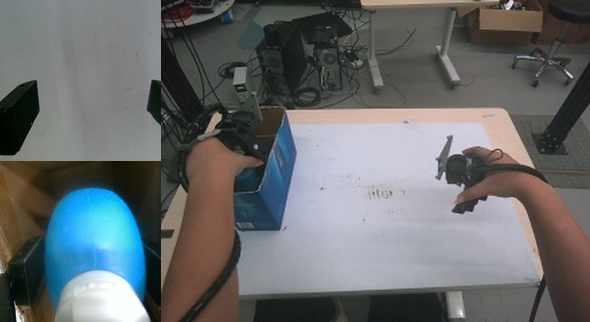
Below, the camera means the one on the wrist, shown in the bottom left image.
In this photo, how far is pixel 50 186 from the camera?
19.7 cm

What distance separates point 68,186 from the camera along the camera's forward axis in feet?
0.680

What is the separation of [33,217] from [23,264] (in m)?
0.068

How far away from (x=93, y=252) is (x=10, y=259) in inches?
1.54

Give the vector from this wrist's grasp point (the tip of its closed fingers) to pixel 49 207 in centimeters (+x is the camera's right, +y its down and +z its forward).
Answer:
(-4.3, -4.9, 6.2)

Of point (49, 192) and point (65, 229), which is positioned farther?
point (49, 192)

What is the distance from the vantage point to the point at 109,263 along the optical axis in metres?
0.067

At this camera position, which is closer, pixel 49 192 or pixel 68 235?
pixel 68 235

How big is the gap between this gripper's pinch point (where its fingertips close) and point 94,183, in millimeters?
127

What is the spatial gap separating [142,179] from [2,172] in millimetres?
95

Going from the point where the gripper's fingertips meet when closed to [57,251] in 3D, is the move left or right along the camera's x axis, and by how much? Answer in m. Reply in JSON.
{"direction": "left", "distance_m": 0.017}

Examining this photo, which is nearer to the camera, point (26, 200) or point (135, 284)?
point (135, 284)

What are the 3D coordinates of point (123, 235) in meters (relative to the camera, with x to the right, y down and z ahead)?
(0.021, -0.003, 0.073)

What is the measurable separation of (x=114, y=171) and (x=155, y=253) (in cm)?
14.3

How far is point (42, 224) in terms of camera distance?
142 millimetres

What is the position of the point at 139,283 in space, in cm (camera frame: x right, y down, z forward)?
(2.9, 2.1, 7.3)

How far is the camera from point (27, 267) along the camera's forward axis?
6.7 centimetres

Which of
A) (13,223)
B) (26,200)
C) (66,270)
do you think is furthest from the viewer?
(26,200)

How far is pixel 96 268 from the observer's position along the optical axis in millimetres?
66

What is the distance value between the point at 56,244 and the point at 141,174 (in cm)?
8.3

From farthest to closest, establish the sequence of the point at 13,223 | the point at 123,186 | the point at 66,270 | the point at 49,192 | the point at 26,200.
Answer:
the point at 49,192 > the point at 123,186 > the point at 26,200 > the point at 13,223 > the point at 66,270

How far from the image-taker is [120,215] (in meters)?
0.078

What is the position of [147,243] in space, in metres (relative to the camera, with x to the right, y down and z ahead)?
(0.038, 0.001, 0.084)

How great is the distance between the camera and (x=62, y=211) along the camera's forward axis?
8.3 centimetres

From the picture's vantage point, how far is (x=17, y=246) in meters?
0.077

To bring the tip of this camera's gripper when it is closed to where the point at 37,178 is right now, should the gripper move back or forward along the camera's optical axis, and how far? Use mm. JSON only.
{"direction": "forward", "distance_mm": 35}

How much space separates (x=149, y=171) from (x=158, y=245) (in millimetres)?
50
